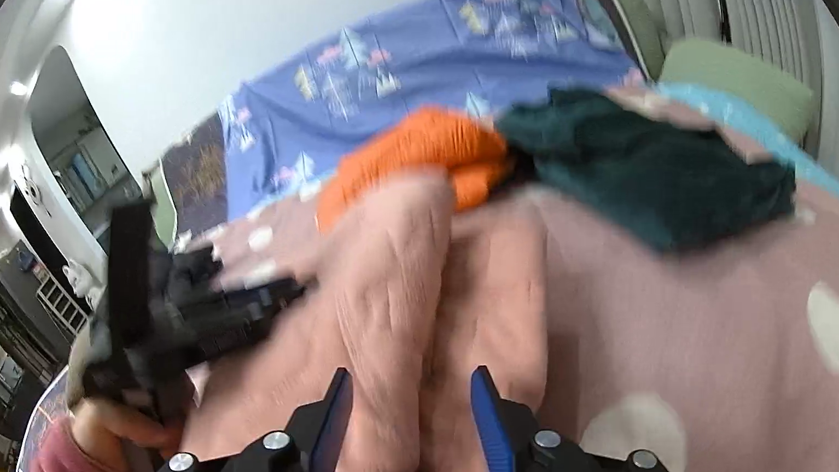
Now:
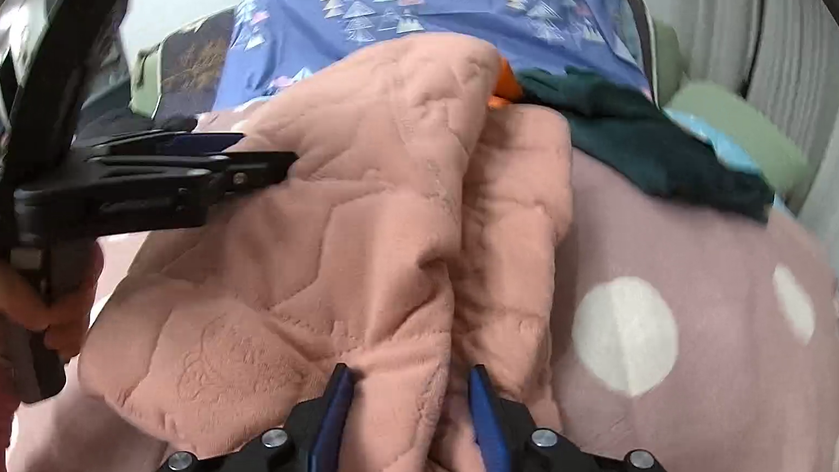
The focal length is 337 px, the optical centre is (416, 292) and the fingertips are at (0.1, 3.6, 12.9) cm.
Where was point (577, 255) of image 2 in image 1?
[578, 377]
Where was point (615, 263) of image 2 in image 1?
[619, 374]
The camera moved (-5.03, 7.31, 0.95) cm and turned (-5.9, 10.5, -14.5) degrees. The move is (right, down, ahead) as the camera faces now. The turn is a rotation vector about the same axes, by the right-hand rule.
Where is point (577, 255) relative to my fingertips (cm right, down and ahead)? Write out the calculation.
Same point in image 1: (578, 377)
Lens distortion: too large to triangulate
Estimated depth ≈ 19.2 cm
Right of the camera ≈ 10.1 cm
Down from the camera ≈ -2.3 cm
From the fingertips = (right, down, depth) - fingertips = (10.1, -2.3, 19.2) - (0.1, 3.6, 12.9) = (10.0, -5.9, 6.3) cm
If I closed now, would that point be between the fingertips? no
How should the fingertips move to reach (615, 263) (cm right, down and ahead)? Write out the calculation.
Same point in image 1: (619, 374)
Lens distortion: too large to triangulate
Estimated depth ≈ 18.4 cm
Right of the camera ≈ 12.5 cm
Down from the camera ≈ -1.8 cm
From the fingertips = (right, down, depth) - fingertips = (12.5, -1.8, 18.4) - (0.1, 3.6, 12.9) = (12.4, -5.4, 5.5) cm
If I closed now, would that point be between the fingertips? no
